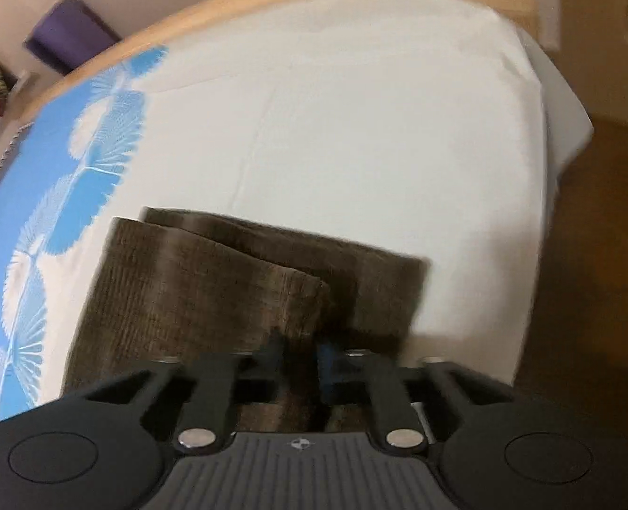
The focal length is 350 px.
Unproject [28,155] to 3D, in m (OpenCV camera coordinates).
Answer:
(-0.727, -0.258, 0.663)

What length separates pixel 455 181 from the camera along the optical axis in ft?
0.613

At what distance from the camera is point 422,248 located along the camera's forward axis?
0.594 feet

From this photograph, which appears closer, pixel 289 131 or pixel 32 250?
pixel 289 131

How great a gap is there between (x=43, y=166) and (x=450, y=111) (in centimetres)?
72.3

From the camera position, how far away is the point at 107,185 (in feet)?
1.183

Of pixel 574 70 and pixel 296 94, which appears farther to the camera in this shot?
pixel 574 70

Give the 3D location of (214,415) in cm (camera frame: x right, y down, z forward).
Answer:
(-2.0, 3.2, 6.4)

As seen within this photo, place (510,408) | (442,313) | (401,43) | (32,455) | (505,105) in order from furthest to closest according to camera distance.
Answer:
(401,43) → (505,105) → (442,313) → (510,408) → (32,455)

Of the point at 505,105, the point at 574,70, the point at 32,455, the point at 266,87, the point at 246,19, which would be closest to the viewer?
the point at 32,455

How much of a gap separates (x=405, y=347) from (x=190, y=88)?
1.178 feet

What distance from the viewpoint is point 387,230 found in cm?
19.3

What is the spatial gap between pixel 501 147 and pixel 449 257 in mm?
78

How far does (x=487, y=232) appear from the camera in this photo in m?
0.169

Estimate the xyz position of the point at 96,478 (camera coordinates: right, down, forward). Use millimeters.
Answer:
(-35, 36, 41)

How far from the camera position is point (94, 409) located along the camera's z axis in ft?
0.193

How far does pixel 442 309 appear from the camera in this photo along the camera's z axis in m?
0.164

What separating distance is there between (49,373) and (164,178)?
9.66 inches

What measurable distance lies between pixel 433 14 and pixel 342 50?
0.090 m

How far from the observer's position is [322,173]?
0.750ft

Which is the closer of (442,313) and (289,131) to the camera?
(442,313)

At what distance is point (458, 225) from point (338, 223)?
69 millimetres

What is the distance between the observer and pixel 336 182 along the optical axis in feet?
0.724
